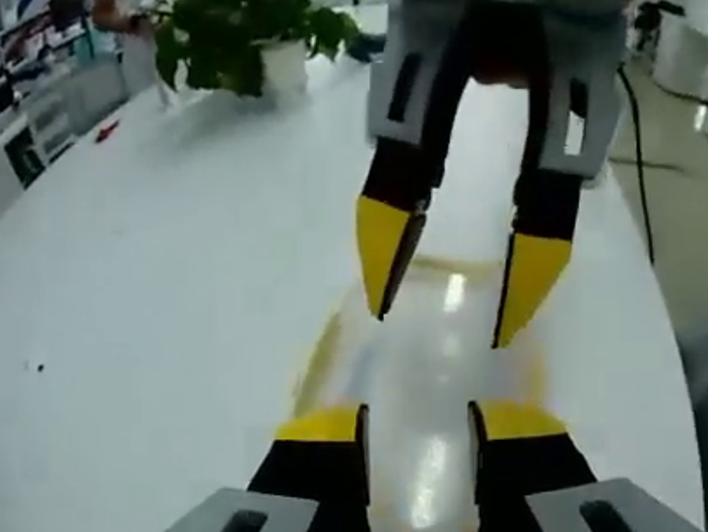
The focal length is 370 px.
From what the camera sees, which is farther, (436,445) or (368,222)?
(436,445)

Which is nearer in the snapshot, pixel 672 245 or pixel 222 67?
pixel 222 67

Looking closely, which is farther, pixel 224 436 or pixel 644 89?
pixel 644 89

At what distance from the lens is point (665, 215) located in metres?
1.321

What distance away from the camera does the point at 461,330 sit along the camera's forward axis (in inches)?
10.39

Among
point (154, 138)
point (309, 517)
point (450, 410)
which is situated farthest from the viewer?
point (154, 138)

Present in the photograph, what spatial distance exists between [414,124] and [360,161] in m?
0.328

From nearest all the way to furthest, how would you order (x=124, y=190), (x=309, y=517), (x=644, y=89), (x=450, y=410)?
(x=309, y=517) → (x=450, y=410) → (x=124, y=190) → (x=644, y=89)

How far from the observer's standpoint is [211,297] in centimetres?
32.5

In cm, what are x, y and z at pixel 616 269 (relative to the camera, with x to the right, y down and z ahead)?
(23.1, 0.8, 27.0)

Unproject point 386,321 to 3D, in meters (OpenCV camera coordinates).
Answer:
(0.024, 0.043, 0.281)

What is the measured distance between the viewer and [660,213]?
1.334 m

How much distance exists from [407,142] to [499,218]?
0.244 m

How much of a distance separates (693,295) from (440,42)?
160.8 cm

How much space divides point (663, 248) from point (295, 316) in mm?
1661

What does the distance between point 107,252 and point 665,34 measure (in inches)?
161.64

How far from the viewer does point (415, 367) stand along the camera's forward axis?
0.251 meters

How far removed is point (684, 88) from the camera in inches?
81.57

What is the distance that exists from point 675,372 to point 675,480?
0.089 meters

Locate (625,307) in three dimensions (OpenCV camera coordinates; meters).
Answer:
(0.218, 0.040, 0.242)

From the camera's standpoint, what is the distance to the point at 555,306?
0.260 metres

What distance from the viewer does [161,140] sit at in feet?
2.009

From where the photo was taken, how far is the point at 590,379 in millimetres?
214
